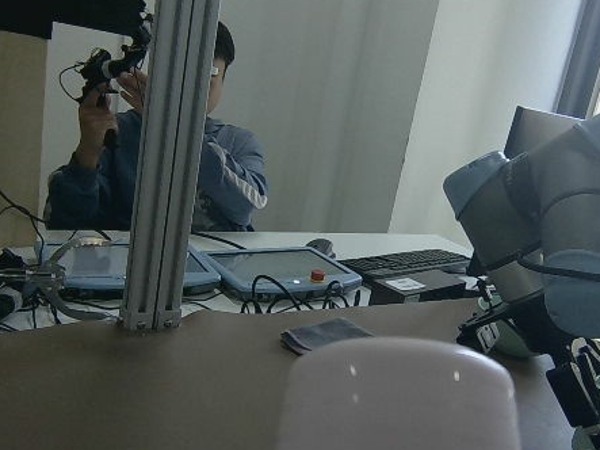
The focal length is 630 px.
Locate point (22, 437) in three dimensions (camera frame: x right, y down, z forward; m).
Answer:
(-0.234, 0.179, 0.540)

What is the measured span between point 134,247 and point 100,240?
577mm

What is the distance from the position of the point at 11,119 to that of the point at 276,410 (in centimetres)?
85.6

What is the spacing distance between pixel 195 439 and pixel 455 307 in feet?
2.017

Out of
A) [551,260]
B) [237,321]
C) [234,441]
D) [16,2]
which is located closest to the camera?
[551,260]

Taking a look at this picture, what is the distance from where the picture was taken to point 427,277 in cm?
134.0

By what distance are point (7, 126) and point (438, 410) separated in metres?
1.273

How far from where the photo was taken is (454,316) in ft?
3.343

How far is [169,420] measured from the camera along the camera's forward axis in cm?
59.6

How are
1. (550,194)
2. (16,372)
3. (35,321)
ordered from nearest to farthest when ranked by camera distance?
(550,194) → (16,372) → (35,321)

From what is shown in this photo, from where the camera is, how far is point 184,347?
745mm

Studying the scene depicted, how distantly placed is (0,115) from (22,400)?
0.771 meters

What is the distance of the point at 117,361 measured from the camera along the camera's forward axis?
0.688 metres

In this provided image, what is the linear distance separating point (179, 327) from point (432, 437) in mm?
732

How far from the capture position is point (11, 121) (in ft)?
3.993

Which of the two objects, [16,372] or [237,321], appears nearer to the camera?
[16,372]

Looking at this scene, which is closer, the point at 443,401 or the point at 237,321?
the point at 443,401

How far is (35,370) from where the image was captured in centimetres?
64.5

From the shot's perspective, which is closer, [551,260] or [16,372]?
[551,260]

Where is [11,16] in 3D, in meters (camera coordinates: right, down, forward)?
(-0.507, -0.366, 1.166)

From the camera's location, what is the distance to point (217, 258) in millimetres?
1345

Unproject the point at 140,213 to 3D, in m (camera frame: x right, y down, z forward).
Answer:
(-0.181, -0.013, 0.731)

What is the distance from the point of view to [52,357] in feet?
2.208
